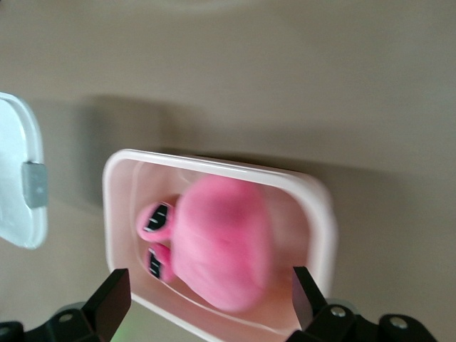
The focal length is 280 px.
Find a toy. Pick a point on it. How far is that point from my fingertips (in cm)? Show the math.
Where the fingertips would meet: at (211, 272), depth ≈ 16.4 cm
Toy: at (217, 227), depth ≈ 34.2 cm
Ahead = object depth − fingertip depth = 34.2 − 16.4 = 17.8 cm
Right of the fingertips ≈ -0.4 cm
Down from the fingertips ≈ 0.9 cm
Straight-line distance = √(ahead² + right² + down²) = √(17.8² + (-0.4)² + 0.9²) = 17.8 cm
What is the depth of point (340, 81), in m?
0.356
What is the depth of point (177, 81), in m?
0.482
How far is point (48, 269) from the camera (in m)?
0.839
